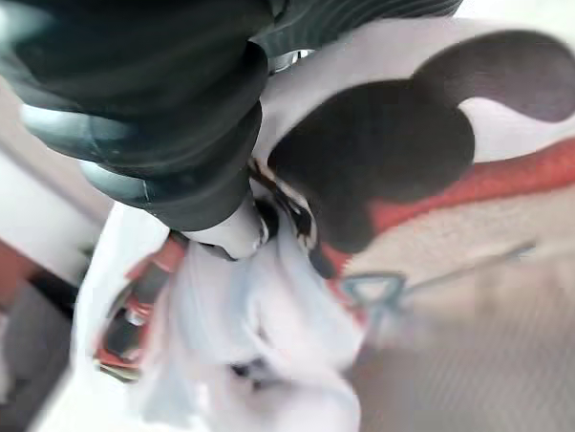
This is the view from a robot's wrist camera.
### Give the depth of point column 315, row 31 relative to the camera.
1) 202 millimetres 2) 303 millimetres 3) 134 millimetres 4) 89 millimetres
4

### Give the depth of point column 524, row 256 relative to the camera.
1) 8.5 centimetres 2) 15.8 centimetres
2

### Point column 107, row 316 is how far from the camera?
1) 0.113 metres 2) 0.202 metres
1

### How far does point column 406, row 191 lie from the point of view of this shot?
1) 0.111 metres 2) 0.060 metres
1

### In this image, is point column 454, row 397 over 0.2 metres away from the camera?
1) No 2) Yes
1

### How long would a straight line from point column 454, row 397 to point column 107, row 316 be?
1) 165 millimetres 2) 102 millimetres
1

